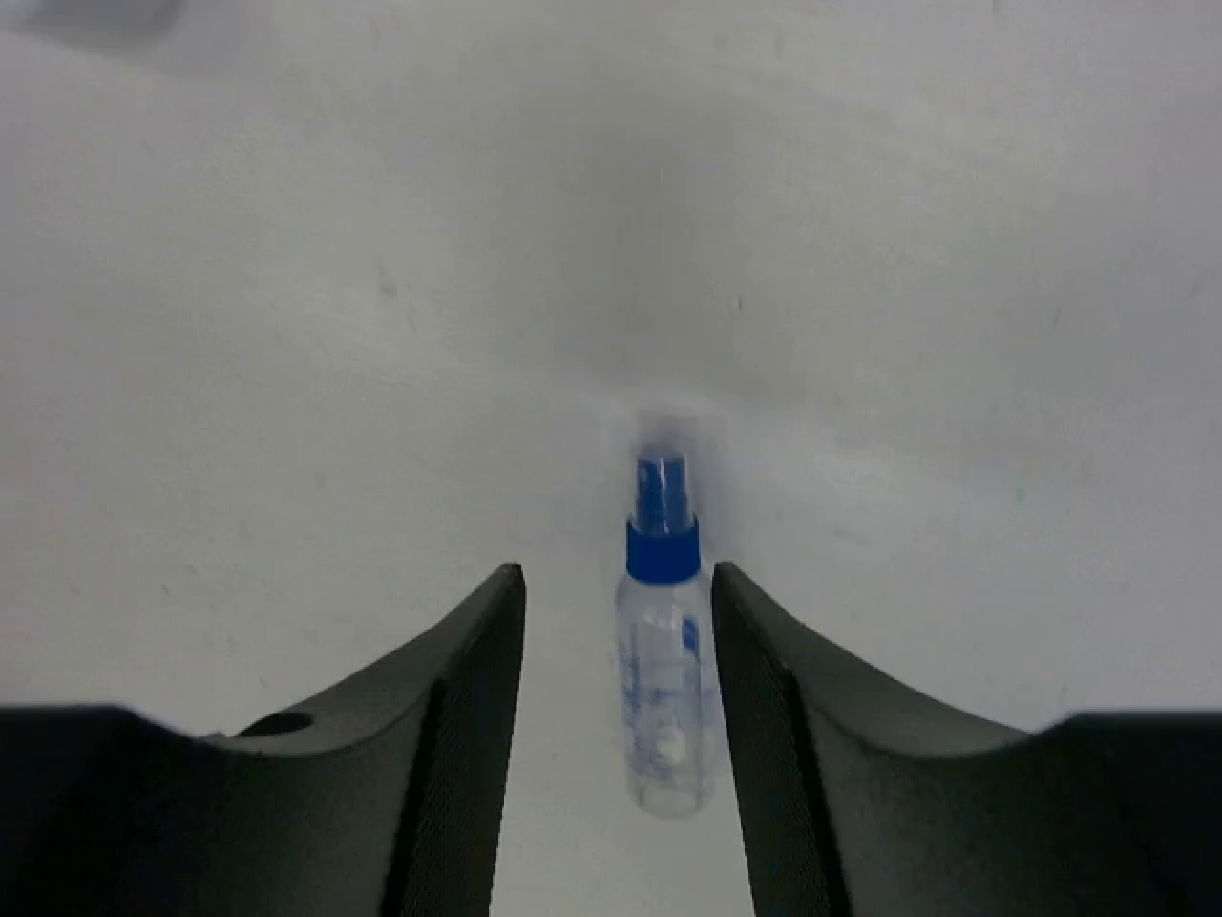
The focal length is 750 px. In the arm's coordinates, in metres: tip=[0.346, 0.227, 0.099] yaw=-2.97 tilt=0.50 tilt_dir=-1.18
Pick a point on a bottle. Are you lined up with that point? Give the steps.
Bottle: pixel (665, 640)
Going straight down, the gripper lands at: (656, 417)
Gap right in the picture ~ 0.005 m
Gap up in the picture ~ -0.072 m
Picture right, in the arm's axes = (cos(yaw), sin(yaw)) = (cos(-2.97), sin(-2.97)) = (-0.985, -0.171)
Picture up, in the arm's axes = (-sin(yaw), cos(yaw)) = (0.171, -0.985)
Move = gap right * picture right + gap up * picture up = 0.005 * (-0.985, -0.171) + (-0.072) * (0.171, -0.985) = (-0.017, 0.070) m
New position = tip + move = (0.346, 0.227) + (-0.017, 0.070) = (0.329, 0.297) m
Distance to move = sqrt((-0.017)**2 + 0.070**2) = 0.072 m
Lined up (within 0.02 m)? 0.072 >= 0.02, so no
